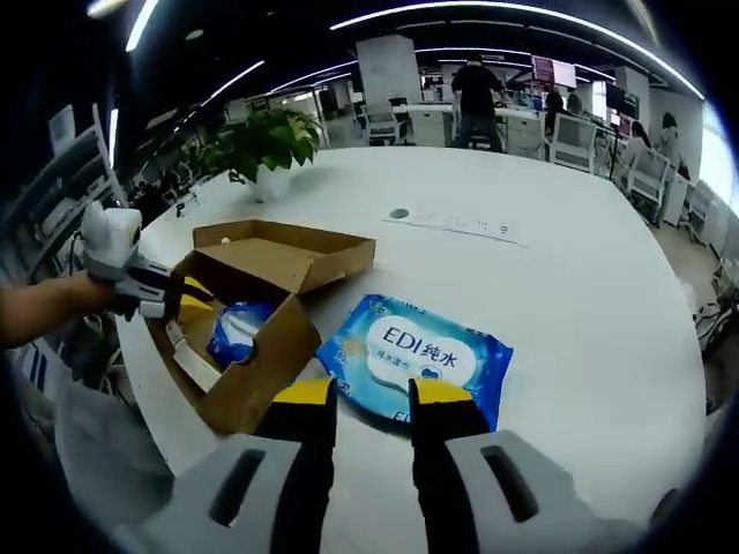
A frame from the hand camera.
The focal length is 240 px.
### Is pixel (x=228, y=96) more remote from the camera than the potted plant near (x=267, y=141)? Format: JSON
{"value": true}

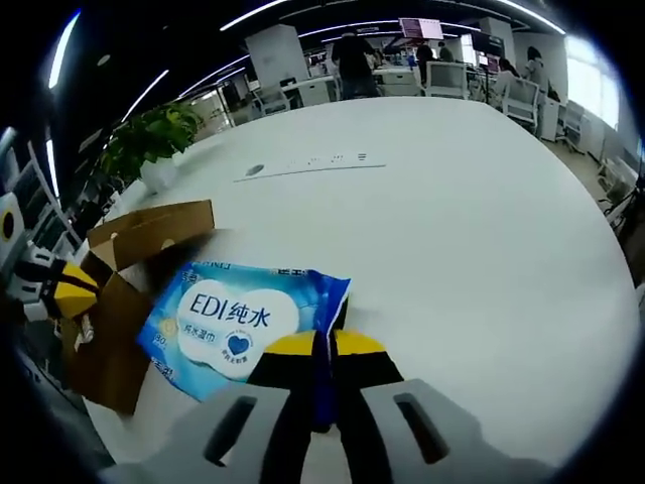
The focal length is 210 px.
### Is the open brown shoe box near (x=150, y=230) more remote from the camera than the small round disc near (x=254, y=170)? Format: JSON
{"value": false}

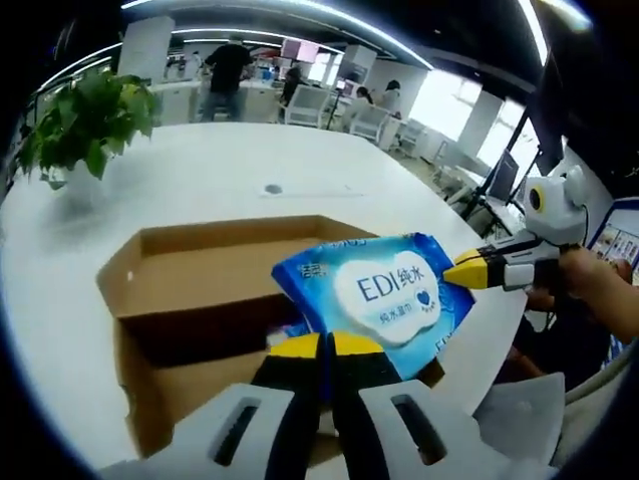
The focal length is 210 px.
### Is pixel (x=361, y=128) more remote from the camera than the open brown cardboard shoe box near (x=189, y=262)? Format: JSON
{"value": true}

